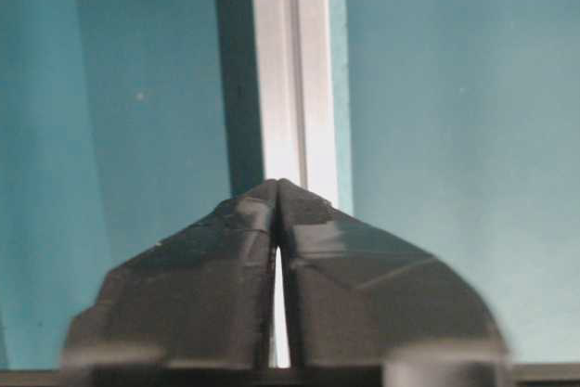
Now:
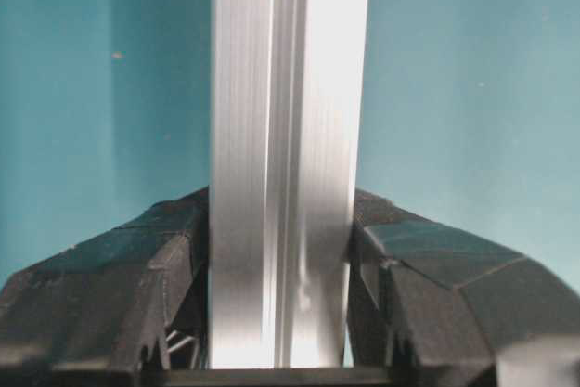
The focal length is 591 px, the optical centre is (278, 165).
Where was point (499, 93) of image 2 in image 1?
[481, 89]
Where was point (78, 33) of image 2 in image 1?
[100, 74]
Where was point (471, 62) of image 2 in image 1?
[452, 64]
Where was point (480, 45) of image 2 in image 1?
[458, 47]
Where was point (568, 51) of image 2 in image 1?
[540, 44]
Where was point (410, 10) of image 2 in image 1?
[391, 23]
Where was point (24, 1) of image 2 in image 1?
[51, 51]
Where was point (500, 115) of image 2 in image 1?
[484, 109]
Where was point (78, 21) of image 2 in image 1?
[99, 64]
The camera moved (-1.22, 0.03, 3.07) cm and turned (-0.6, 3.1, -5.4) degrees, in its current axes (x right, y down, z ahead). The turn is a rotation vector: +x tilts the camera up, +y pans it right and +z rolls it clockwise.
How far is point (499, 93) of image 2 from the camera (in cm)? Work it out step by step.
Same point in image 1: (481, 89)
Lens distortion: small
Corrected for the turn = (481, 89) rotated by (0.6, -3.1, 5.4) degrees = (453, 102)
Shift in x = 453 - 499 = -46 px
Pixels from centre = 453 - 278 = 175 px
Depth = (focal length * move right - pixels from centre * move ahead) / shift = (591 * (-1.22) - 175 * 3.07) / (-46) = (-721.02 - 537.25) / (-46) = -1258.27 / (-46) = 27.4 cm
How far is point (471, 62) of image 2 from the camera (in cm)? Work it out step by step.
Same point in image 1: (452, 64)
Lens distortion: small
Corrected for the turn = (452, 64) rotated by (0.6, -3.1, 5.4) degrees = (427, 74)
Shift in x = 427 - 471 = -44 px
Pixels from centre = 427 - 278 = 149 px
Depth = (focal length * move right - pixels from centre * move ahead) / shift = (591 * (-1.22) - 149 * 3.07) / (-44) = (-721.02 - 457.43) / (-44) = -1178.45 / (-44) = 26.8 cm
